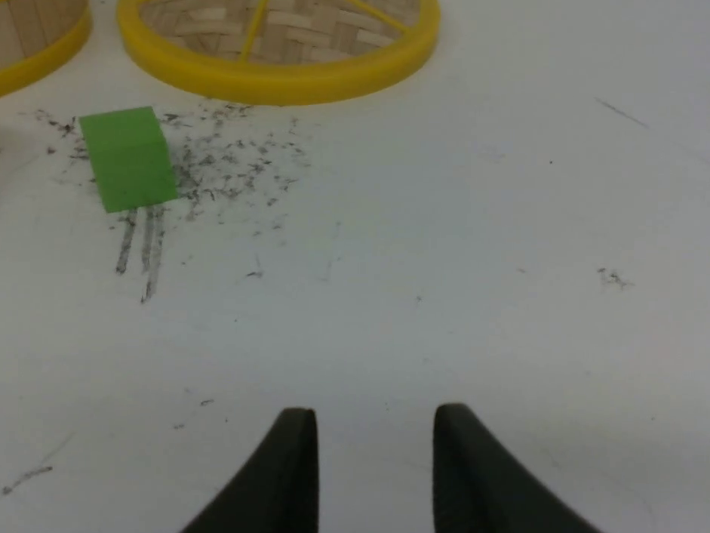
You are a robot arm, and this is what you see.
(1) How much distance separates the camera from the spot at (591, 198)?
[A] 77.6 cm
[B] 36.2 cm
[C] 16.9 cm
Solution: [B] 36.2 cm
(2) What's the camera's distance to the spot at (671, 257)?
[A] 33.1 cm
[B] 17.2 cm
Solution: [A] 33.1 cm
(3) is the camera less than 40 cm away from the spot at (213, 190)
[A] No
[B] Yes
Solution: [B] Yes
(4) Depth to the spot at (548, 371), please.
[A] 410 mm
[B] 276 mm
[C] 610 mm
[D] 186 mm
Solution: [B] 276 mm
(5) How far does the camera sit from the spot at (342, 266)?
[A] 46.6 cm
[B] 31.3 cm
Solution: [B] 31.3 cm
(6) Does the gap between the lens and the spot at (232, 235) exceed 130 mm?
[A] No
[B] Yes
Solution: [B] Yes
